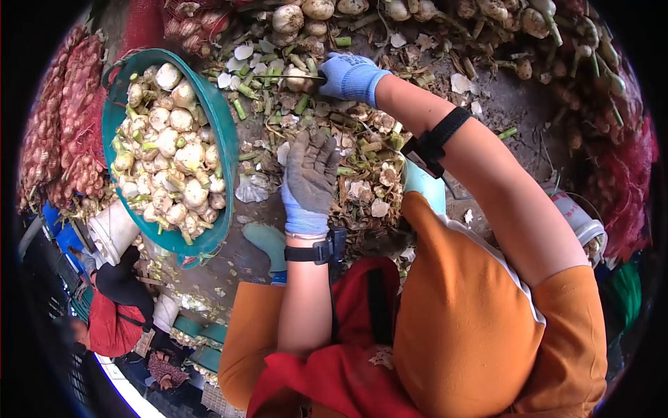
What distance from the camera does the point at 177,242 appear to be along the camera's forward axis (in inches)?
18.34

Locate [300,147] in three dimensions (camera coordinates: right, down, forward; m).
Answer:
(-0.058, -0.094, 0.303)

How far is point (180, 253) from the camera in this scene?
1.521ft

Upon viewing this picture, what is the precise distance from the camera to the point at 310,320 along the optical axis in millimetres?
286

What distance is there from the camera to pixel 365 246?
0.491m

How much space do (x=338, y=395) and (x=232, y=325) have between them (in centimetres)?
37.4

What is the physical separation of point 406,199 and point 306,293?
21.1 cm

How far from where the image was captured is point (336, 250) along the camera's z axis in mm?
360

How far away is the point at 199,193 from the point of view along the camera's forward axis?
0.329 m

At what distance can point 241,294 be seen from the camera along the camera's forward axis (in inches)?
18.60

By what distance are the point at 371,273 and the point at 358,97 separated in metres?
0.297

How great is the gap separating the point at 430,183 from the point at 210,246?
50.8 cm

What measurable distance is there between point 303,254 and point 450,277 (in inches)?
8.47

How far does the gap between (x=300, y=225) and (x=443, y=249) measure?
7.83 inches

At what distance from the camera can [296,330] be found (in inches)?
10.95

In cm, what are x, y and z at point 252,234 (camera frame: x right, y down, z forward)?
(-25.1, 6.5, 57.2)

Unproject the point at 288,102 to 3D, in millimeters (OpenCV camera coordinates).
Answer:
(-99, -210, 366)

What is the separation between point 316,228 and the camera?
317 mm
